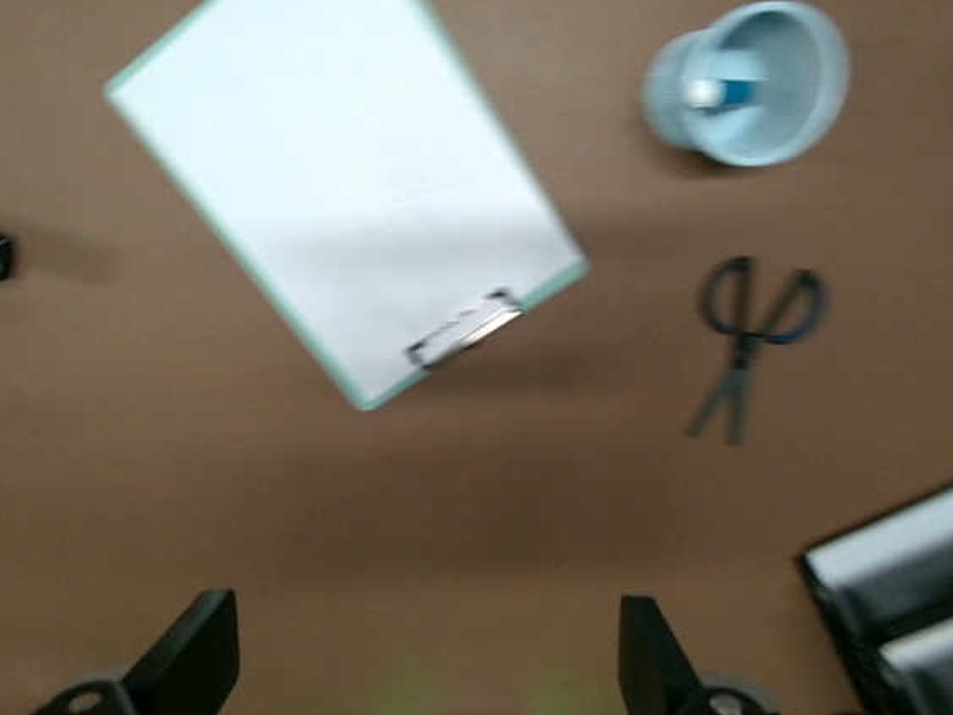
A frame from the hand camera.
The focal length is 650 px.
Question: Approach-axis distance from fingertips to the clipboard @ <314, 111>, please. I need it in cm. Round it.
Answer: 34 centimeters

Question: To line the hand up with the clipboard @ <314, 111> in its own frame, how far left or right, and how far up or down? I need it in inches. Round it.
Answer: 4 inches to the left, 8 inches up

